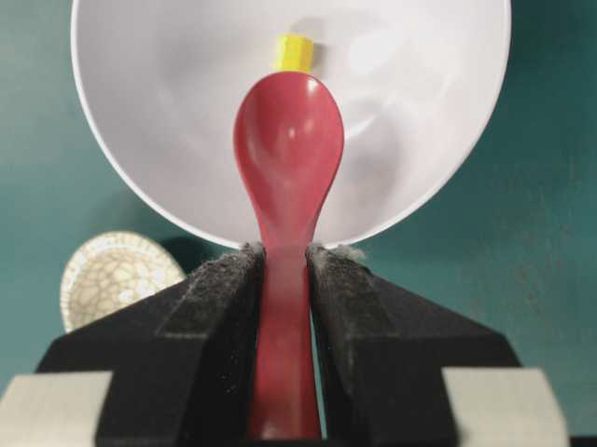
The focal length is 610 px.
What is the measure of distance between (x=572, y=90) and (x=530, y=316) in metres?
0.095

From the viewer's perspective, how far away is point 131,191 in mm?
288

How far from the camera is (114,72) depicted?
0.225 m

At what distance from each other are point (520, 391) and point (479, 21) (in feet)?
0.539

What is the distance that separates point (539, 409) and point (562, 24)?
8.23 inches

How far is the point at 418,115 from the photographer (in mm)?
227

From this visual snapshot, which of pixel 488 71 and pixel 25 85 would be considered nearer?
pixel 488 71

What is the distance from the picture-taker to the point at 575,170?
24.6 cm

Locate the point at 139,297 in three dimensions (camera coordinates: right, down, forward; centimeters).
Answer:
(-7.4, 3.1, 28.7)

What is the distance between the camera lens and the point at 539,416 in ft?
0.236

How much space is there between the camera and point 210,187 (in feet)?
0.751

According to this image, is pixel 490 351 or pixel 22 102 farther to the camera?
pixel 22 102

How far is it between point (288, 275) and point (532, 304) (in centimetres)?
14.2

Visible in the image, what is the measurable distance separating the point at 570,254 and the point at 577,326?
0.102 feet

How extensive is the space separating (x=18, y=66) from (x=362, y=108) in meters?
0.168

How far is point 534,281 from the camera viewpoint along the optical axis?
25.6 centimetres

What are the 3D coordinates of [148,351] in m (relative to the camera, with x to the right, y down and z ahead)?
(-0.020, 0.016, 0.082)

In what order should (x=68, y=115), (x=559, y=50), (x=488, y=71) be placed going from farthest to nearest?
(x=68, y=115) → (x=559, y=50) → (x=488, y=71)

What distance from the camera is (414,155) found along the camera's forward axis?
21.2 centimetres

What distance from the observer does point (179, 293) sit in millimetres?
109

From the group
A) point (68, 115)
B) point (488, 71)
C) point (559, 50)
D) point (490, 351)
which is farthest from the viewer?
point (68, 115)

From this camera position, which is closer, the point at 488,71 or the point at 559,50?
the point at 488,71

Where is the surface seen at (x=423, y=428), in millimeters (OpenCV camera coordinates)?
(15, 23, 71)
